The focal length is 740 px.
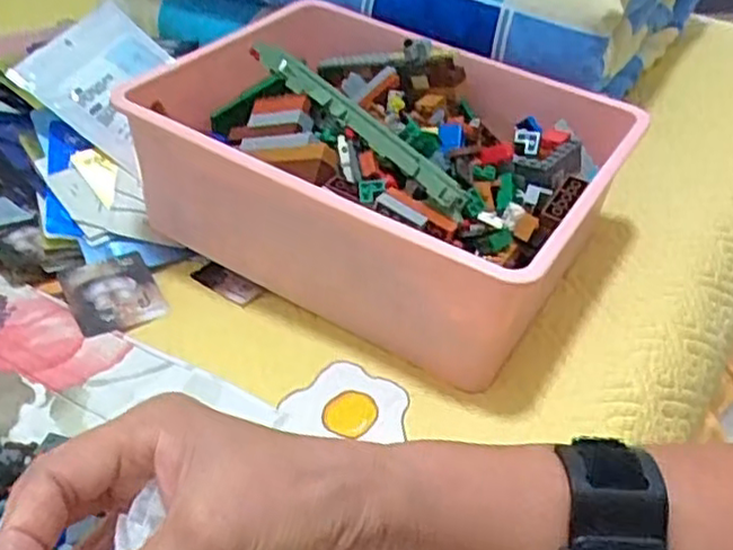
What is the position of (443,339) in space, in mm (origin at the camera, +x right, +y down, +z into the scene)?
(47, 39, 452)

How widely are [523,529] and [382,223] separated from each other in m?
0.195

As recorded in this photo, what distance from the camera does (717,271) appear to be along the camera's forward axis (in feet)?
1.898

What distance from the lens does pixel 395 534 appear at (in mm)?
264

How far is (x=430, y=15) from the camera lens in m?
0.658

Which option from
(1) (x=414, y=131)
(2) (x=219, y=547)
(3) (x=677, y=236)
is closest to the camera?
(2) (x=219, y=547)

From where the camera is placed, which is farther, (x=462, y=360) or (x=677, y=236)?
(x=677, y=236)

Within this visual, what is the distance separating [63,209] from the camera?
545 mm

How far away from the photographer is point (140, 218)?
55.7cm

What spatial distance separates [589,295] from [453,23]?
276 mm

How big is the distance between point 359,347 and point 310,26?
0.296 meters

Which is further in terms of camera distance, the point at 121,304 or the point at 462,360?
the point at 121,304

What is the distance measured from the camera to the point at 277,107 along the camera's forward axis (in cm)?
51.7

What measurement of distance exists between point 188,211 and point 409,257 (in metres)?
0.179

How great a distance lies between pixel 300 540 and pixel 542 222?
0.921 feet

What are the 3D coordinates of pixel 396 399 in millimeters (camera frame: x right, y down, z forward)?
(18, 76, 454)

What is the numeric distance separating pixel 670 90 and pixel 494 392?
1.660 ft

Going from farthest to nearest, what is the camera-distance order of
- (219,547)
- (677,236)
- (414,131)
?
(677,236) → (414,131) → (219,547)

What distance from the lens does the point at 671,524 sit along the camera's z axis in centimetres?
27.1

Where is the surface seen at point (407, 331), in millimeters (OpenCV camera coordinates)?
(26, 36, 467)

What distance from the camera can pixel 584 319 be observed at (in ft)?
1.694

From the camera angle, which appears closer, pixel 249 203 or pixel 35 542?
pixel 35 542

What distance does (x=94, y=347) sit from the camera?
48.1 cm
